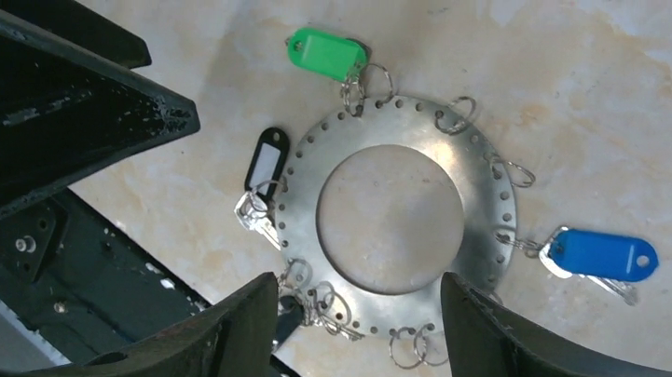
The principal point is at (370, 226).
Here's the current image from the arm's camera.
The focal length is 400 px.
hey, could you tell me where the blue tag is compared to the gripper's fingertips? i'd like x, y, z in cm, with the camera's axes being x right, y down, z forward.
(11.9, -0.6, 5.0)
